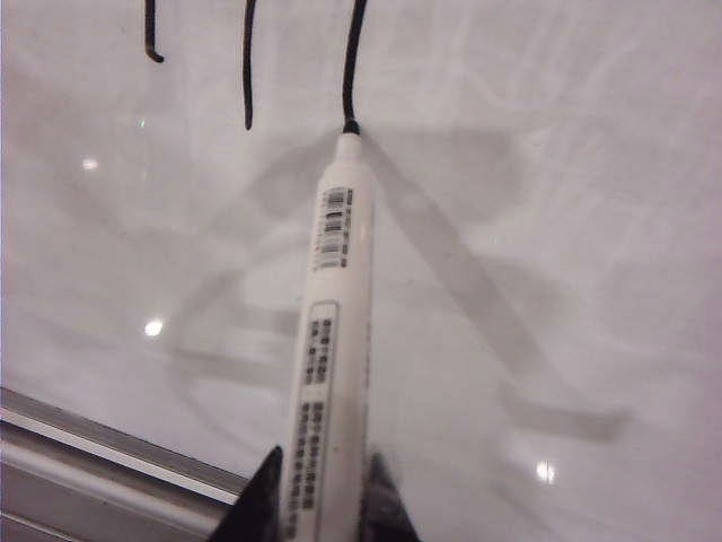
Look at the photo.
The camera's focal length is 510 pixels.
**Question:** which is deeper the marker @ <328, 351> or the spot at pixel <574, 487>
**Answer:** spot at pixel <574, 487>

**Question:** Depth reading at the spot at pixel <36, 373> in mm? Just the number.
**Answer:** 273

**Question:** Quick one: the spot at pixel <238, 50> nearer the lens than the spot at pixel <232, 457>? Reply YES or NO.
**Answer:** YES

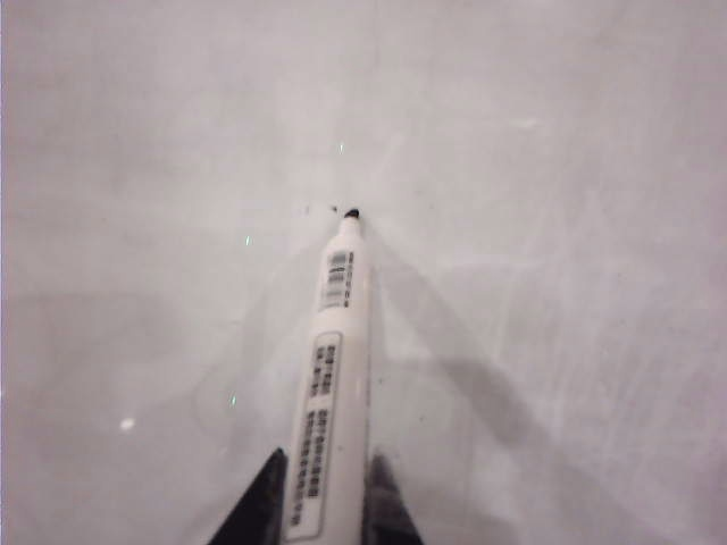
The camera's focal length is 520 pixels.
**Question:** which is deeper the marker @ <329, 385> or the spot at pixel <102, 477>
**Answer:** spot at pixel <102, 477>

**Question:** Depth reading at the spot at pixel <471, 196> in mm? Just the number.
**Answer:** 157

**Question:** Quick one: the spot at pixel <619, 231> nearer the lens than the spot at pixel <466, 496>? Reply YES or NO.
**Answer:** YES

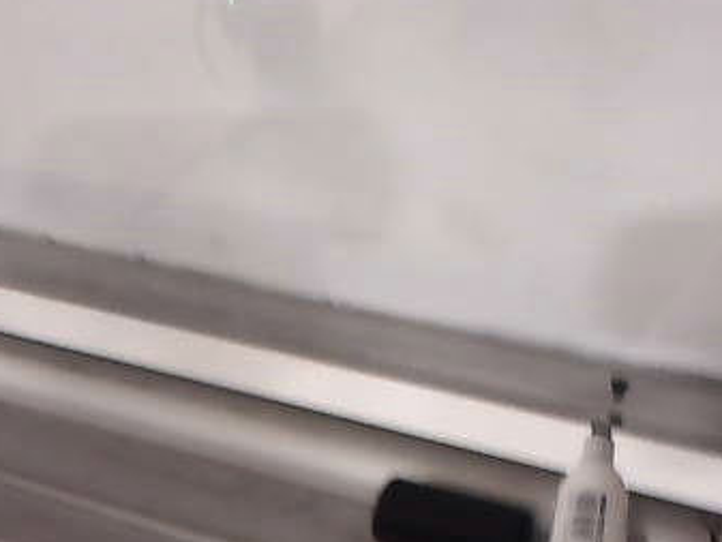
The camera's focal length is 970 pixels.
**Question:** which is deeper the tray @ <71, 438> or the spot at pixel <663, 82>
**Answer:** tray @ <71, 438>

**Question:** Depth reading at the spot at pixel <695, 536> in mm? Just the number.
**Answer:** 191

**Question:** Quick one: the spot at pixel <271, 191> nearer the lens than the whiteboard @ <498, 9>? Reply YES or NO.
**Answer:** NO

